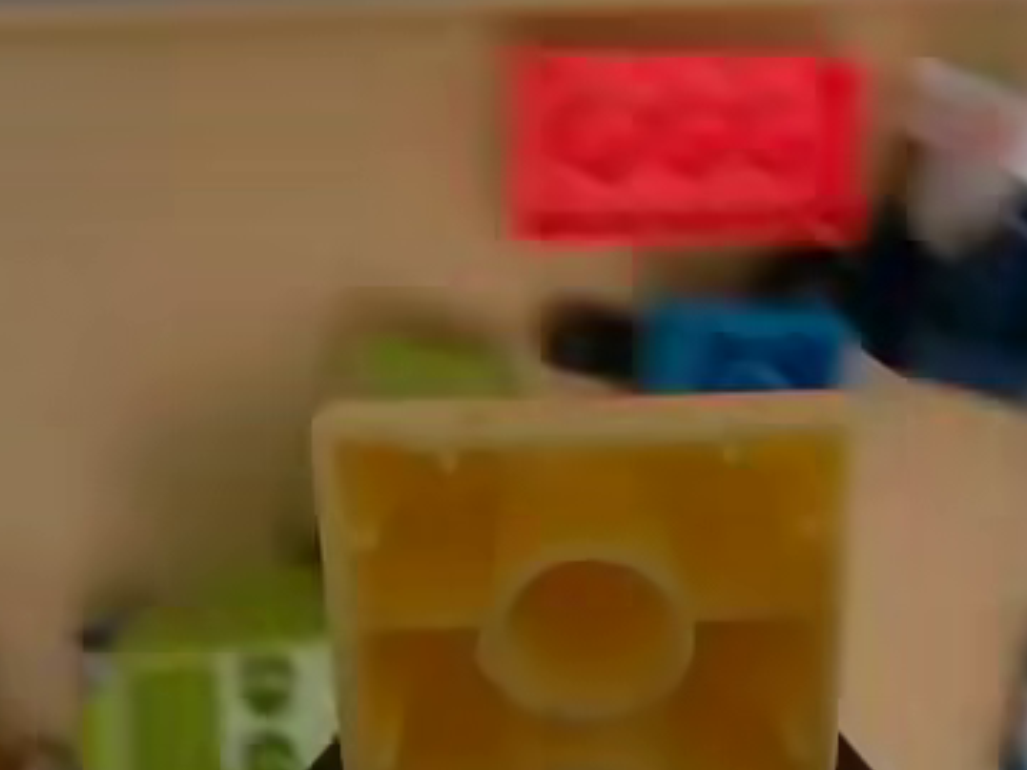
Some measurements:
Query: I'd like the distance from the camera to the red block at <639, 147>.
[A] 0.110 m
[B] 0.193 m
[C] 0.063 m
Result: B
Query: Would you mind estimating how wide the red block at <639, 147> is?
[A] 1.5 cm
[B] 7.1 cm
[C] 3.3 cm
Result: C
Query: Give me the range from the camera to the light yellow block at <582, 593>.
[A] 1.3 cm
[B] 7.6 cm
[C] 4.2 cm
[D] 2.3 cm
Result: B
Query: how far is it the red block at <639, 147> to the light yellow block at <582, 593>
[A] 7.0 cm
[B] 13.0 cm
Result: B
